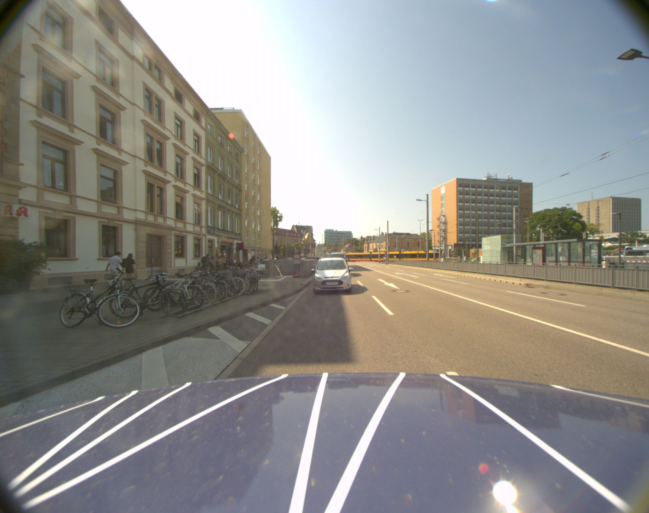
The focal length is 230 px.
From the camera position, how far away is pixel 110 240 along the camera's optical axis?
15671 millimetres

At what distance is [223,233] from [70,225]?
1576 cm

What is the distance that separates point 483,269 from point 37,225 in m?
25.8

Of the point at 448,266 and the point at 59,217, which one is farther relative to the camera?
the point at 448,266

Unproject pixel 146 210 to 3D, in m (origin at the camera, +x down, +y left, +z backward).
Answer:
(-3.38, 12.57, -15.95)

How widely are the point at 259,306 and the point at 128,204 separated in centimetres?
1386

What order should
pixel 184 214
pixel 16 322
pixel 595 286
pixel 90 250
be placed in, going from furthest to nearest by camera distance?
pixel 184 214 → pixel 90 250 → pixel 595 286 → pixel 16 322

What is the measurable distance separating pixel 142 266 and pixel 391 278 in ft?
56.7

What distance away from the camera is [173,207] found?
62.0 ft

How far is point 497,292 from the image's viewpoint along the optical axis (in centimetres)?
1043

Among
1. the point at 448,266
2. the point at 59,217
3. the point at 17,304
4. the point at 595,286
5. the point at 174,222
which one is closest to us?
the point at 17,304

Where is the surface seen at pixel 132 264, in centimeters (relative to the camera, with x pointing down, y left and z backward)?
(27, 983, -1161)

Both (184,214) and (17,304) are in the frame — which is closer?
(17,304)

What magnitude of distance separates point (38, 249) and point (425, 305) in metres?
15.2

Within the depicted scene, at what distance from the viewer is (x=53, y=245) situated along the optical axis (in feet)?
40.1

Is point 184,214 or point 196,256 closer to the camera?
point 184,214

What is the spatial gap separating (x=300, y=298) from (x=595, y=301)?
11.2 m

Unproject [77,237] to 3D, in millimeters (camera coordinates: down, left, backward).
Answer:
(-1095, 12883, -11824)

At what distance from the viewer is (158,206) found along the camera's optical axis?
17783 mm

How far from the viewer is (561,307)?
7.30 meters

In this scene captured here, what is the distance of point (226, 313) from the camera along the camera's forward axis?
652 centimetres

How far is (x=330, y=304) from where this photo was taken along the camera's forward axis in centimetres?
814

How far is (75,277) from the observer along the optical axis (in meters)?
11.7
